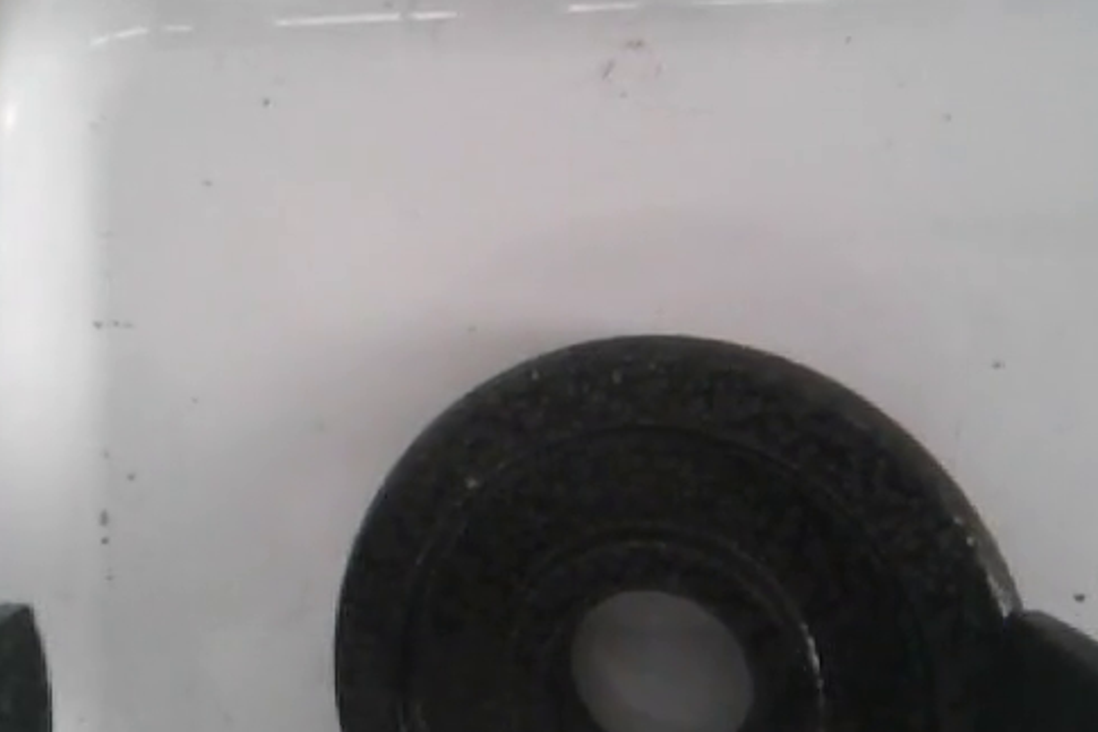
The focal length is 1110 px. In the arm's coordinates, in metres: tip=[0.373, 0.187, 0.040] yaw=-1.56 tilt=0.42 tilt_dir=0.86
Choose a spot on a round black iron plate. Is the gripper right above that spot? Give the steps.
Round black iron plate: at (705, 470)
Going straight down, the gripper lands at: (587, 611)
Error right in the picture ≈ 0.015 m
Error up in the picture ≈ 0.020 m
Picture right, in the arm's axes = (cos(yaw), sin(yaw)) = (cos(-1.56), sin(-1.56)) = (0.011, -1.000)
Picture up, in the arm's axes = (-sin(yaw), cos(yaw)) = (1.000, 0.011)
Move = error right * picture right + error up * picture up = 0.015 * (0.011, -1.000) + 0.020 * (1.000, 0.011) = (0.020, -0.015) m
Target = tip + move = (0.373, 0.187) + (0.020, -0.015) = (0.393, 0.172) m
Distance to move = sqrt(0.020^2 + (-0.015)^2) = 0.025 m
Lined up (within 0.02 m)? 0.025 >= 0.02, so no
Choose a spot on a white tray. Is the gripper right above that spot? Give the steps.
White tray: at (309, 164)
Going straight down, the gripper lands at: (587, 611)
Error right in the picture ≈ -0.047 m
Error up in the picture ≈ 0.060 m
Picture right, in the arm's axes = (cos(yaw), sin(yaw)) = (cos(-1.56), sin(-1.56)) = (0.011, -1.000)
Picture up, in the arm's axes = (-sin(yaw), cos(yaw)) = (1.000, 0.011)
Move = error right * picture right + error up * picture up = -0.047 * (0.011, -1.000) + 0.060 * (1.000, 0.011) = (0.059, 0.048) m
Target = tip + move = (0.373, 0.187) + (0.059, 0.048) = (0.432, 0.235) m
Distance to move = sqrt(0.059^2 + 0.048^2) = 0.076 m
Lined up (within 0.02 m)? 0.076 >= 0.02, so no
